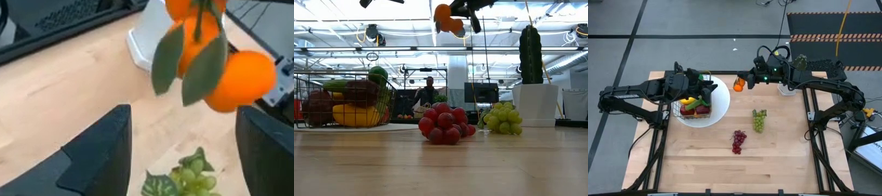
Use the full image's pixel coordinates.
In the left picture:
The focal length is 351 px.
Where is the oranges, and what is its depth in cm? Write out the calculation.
Location: (228, 76)
Opposite edges: (229, 112), (261, 52)
Span in pixels = √((261 - 229)² + (112 - 52)²) = 68 px
Real span ≈ 4.0 cm
Distance = focal length × real span / span in pixels = 351 × 4.0 / 68 = 20.6 cm
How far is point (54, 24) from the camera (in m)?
1.03
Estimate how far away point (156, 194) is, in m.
0.46
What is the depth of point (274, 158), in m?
0.08
